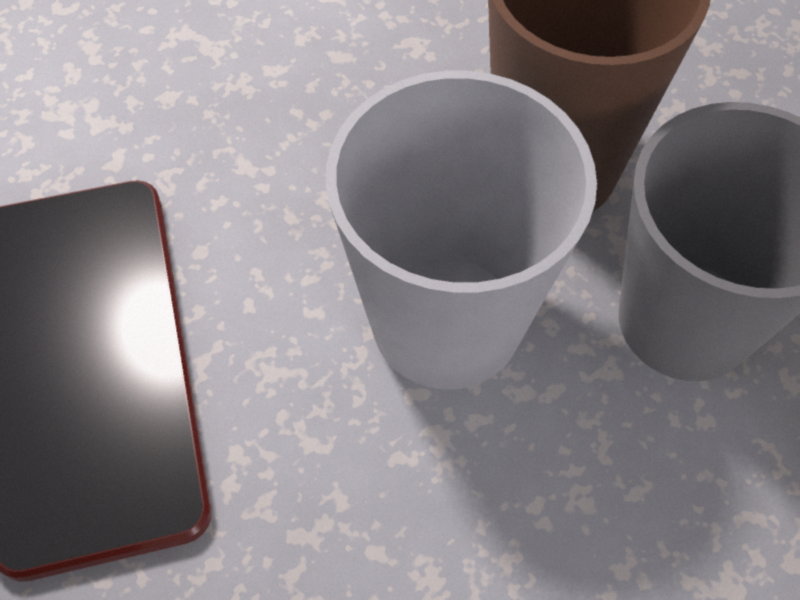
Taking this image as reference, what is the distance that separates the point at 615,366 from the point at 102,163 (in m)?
0.211

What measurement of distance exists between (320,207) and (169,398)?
0.096m

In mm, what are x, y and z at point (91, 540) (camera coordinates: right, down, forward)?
(-97, 76, 324)

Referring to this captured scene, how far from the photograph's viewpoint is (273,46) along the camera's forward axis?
43.4 centimetres

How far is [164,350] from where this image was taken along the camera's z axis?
1.169ft

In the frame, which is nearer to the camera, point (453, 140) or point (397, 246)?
point (453, 140)

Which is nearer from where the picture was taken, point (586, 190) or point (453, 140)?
point (586, 190)

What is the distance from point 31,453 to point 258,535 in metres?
0.079

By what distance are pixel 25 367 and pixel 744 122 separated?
0.250 meters

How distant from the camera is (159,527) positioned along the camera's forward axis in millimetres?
326

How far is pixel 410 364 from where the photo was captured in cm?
34.3

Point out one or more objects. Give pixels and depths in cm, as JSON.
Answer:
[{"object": "cup", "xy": [722, 227], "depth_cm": 36.0}]

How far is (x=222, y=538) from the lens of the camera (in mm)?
333

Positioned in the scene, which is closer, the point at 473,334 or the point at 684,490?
the point at 473,334

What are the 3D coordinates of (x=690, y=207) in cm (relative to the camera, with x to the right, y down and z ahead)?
(10.0, -3.2, 35.4)

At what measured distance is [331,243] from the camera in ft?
1.271

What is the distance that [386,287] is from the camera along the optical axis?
28.8 cm

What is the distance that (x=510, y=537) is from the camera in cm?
33.4
